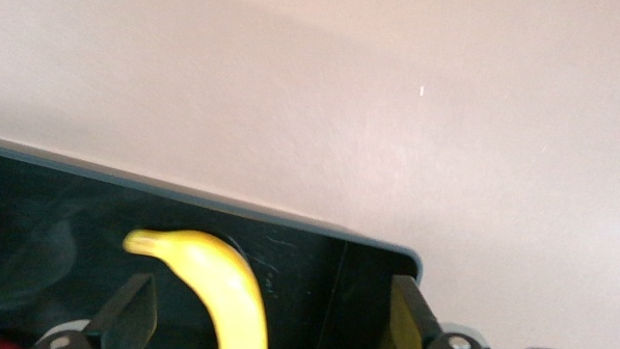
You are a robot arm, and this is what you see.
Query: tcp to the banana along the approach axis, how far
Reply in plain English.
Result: The banana lies ahead of the gripper tips, along the gripper axis, by 4.3 in.
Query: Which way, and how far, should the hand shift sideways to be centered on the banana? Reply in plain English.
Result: Measured sideways from the fingers, the position of the banana is 2.1 in left.
